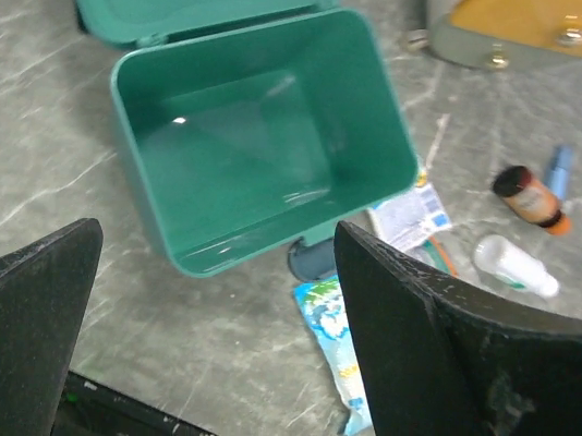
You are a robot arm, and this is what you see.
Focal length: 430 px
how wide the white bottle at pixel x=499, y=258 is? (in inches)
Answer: It measures about 1.7 in.
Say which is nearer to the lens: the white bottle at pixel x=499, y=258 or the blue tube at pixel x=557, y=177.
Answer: Looks like the white bottle.
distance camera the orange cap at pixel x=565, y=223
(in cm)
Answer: Looks like 51.7 cm.
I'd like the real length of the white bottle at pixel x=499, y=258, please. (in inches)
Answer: Maybe 4.3 in.
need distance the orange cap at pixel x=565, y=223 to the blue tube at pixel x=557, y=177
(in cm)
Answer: It comes to 7.2 cm.
